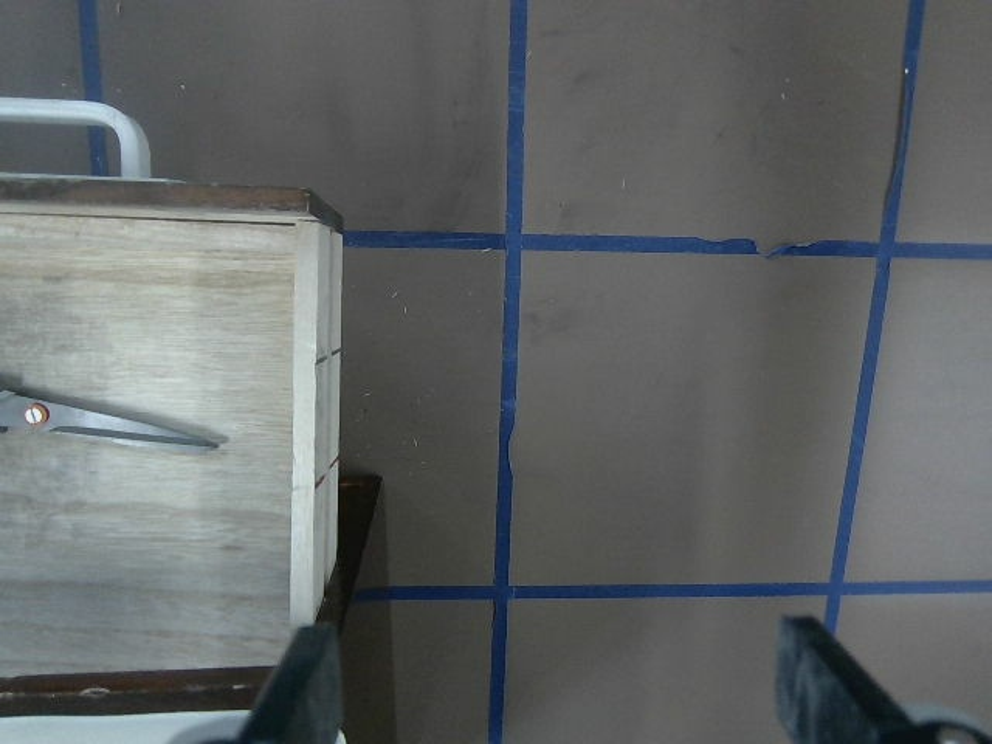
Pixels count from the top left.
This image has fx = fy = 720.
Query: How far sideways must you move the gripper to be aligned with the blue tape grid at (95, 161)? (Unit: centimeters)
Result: 25.0 cm left
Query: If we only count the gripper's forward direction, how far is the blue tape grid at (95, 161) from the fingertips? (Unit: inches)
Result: approx. 10.8 in
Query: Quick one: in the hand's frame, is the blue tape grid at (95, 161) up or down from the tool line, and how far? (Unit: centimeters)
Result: 15.5 cm up
